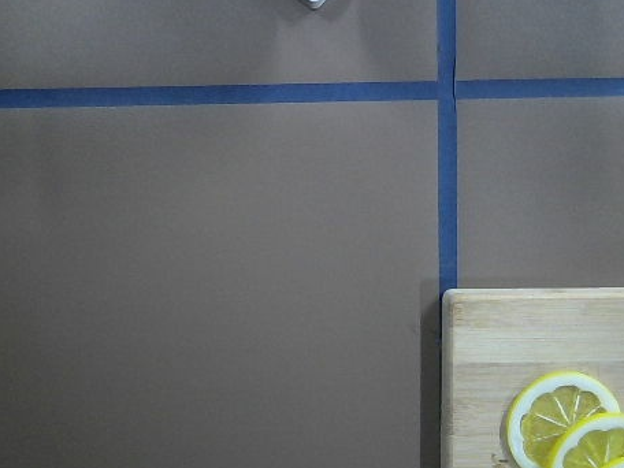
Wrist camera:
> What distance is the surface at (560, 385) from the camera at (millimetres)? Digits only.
330
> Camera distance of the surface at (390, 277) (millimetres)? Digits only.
343
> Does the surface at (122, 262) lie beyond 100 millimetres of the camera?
Yep
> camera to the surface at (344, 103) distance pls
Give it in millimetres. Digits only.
337
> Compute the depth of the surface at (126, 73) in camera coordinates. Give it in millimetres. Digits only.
335
